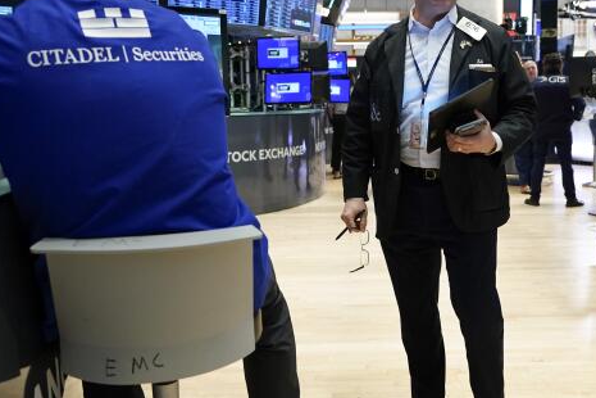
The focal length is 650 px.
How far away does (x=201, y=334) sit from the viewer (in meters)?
1.32

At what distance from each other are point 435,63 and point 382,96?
0.67 feet

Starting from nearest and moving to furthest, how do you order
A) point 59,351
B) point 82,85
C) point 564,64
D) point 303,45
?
1. point 82,85
2. point 59,351
3. point 303,45
4. point 564,64

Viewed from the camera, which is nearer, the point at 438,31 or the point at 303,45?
the point at 438,31

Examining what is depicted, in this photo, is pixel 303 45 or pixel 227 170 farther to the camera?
pixel 303 45

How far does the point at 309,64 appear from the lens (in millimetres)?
8587

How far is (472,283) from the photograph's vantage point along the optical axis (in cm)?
213

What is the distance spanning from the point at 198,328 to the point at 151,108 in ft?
1.45

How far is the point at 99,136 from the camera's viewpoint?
1294 mm

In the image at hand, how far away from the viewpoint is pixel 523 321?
3.53 meters

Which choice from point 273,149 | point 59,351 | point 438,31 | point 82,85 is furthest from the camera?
point 273,149

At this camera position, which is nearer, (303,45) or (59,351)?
(59,351)

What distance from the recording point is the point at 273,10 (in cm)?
842

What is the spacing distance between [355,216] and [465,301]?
1.51 feet

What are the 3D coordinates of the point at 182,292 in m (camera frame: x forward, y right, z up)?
(1.26, -0.21, -0.17)

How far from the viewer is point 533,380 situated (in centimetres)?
281

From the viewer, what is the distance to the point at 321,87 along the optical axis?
927 centimetres

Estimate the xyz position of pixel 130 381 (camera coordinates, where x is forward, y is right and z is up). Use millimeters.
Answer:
(1300, -317, -345)

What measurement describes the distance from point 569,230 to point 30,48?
542cm

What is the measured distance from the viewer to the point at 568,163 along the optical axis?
6926mm

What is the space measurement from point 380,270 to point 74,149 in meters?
3.56

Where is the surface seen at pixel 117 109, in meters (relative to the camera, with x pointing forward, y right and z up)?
(1.30, -0.35, 0.18)

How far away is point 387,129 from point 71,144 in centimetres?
112
